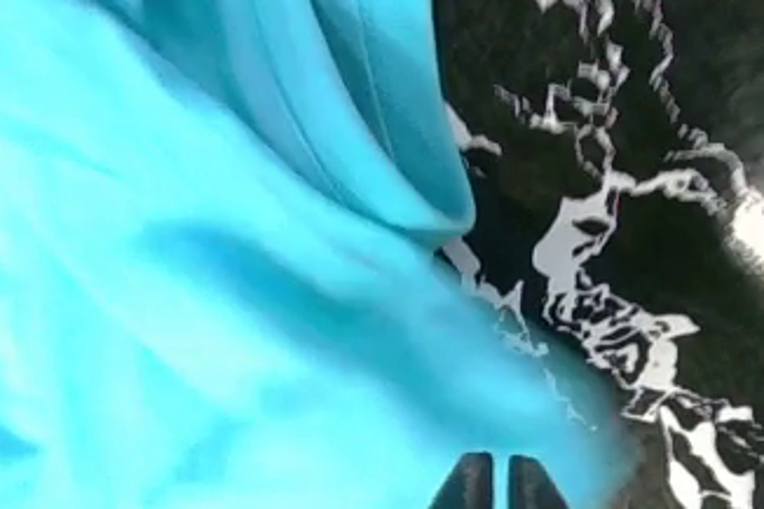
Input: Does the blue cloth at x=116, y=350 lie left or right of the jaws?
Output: Hmm, left.
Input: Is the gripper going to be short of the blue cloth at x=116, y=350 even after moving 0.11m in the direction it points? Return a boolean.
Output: False
